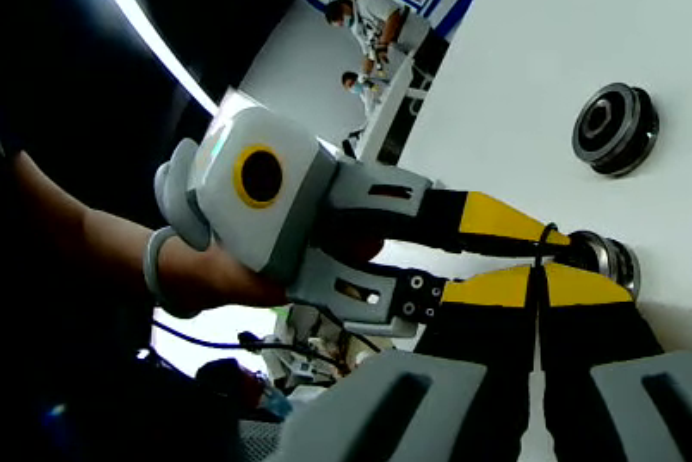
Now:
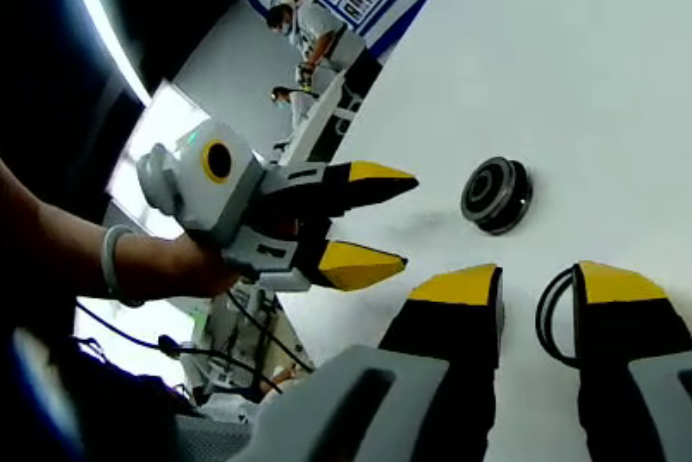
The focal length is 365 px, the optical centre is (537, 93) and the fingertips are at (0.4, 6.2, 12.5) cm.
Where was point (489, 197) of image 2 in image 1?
[610, 131]
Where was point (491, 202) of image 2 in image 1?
[612, 136]
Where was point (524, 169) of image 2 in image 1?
[648, 99]
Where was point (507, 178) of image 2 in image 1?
[631, 107]
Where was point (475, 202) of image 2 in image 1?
[592, 138]
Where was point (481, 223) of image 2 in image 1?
[600, 163]
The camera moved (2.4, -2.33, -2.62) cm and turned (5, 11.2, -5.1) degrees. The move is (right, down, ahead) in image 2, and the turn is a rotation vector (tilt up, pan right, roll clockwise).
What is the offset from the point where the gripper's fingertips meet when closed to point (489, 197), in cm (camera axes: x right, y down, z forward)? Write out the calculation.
Match in image 1: (610, 131)
Lens distortion: small
Without the rotation = (610, 131) rotated by (-5, -11.2, 5.1) degrees = (533, 166)
Disparity in x = 533 - 489 = 44 px
Pixels from centre = 533 - 537 = -4 px
Depth = (focal length * move right - pixels from centre * move ahead) / disparity = (365 * 2.4 - (-4) * (-2.62)) / 44 = (876 - 10.48) / 44 = 865.52 / 44 = 19.7 cm
Right of the camera: about -2.6 cm
Down from the camera: about 5.8 cm
From the fingertips = (right, down, depth) - fingertips = (-2.6, 5.8, 19.7) - (0.4, 6.2, 12.5) = (-3.0, -0.4, 7.2) cm
Would closing now pinch that exact spot? no
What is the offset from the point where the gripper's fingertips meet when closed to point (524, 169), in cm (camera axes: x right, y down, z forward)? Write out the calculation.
Match in image 1: (648, 99)
Lens distortion: small
Without the rotation = (648, 99) rotated by (-5, -11.2, 5.1) degrees = (572, 137)
Disparity in x = 572 - 524 = 48 px
Pixels from centre = 572 - 537 = 35 px
Depth = (focal length * move right - pixels from centre * move ahead) / disparity = (365 * 2.4 - 35 * (-2.62)) / 48 = (876 - (-91.7)) / 48 = 967.7 / 48 = 20.2 cm
Right of the camera = (x - centre x) * depth / focal length = (524 - 537) * 20.2 / 365 = -0.7 cm
Down from the camera = (y - centre y) * depth / focal length = (169 - 93) * 20.2 / 365 = 4.2 cm
From the fingertips = (right, down, depth) - fingertips = (-0.7, 4.2, 20.2) - (0.4, 6.2, 12.5) = (-1.1, -2.0, 7.7) cm
Would closing now pinch that exact spot? no
